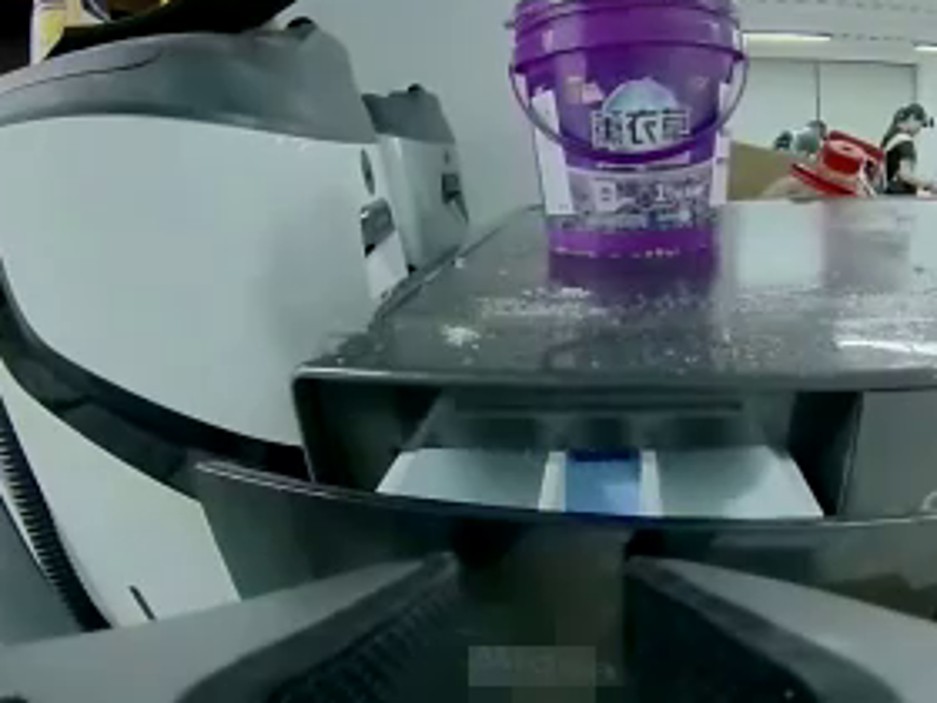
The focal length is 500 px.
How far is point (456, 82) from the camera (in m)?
1.50
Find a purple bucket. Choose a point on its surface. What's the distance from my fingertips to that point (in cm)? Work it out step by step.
Where the fingertips would meet: pixel (513, 563), depth ≈ 10.7 cm
Purple bucket: pixel (627, 71), depth ≈ 29.4 cm
Ahead = object depth − fingertip depth = 29.4 − 10.7 = 18.7 cm
Right of the fingertips ≈ 5.9 cm
Down from the fingertips ≈ -21.3 cm
Total distance = √(ahead² + right² + down²) = √(18.7² + 5.9² + (-21.3)²) = 29.0 cm
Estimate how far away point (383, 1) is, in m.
1.41
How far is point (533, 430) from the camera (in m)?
0.18
